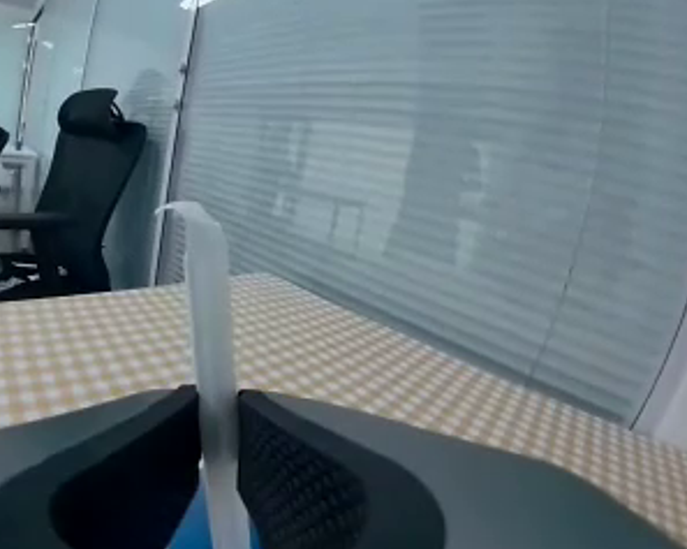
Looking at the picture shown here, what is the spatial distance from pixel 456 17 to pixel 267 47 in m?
0.40

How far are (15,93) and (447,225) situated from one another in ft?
15.64

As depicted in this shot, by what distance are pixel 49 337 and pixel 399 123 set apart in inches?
21.52

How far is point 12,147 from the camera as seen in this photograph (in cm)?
186.0

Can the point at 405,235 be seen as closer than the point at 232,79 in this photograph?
Yes

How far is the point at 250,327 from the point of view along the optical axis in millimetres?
411

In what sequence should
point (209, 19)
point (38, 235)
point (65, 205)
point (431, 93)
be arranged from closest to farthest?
point (431, 93)
point (38, 235)
point (209, 19)
point (65, 205)

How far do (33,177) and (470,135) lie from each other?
9.746 ft

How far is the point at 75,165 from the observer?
0.91 metres

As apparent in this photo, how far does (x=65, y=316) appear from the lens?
0.945ft

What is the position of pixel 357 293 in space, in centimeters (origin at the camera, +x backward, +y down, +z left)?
(-60.4, 3.1, -2.3)

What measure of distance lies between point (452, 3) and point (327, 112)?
10.71 inches

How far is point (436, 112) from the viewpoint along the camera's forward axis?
1.643ft

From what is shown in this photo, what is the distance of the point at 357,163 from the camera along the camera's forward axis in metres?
0.58

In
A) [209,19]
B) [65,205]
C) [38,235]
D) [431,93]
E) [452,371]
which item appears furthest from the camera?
[65,205]

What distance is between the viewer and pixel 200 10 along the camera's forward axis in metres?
0.73

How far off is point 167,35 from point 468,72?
89.8cm

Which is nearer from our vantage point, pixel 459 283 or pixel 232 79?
pixel 459 283

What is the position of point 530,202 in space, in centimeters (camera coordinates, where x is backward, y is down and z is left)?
(-45.6, -8.5, -24.7)

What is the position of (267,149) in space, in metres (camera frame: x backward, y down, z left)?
(-0.671, -0.254, 0.147)

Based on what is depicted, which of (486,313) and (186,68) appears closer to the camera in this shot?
(486,313)

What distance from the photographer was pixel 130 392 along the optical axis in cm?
23.7

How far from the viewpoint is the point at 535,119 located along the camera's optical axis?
0.44 metres
